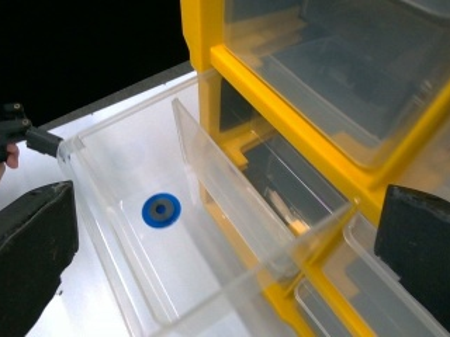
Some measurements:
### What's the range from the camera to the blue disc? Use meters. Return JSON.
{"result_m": 0.225}

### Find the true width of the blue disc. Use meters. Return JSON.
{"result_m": 0.027}

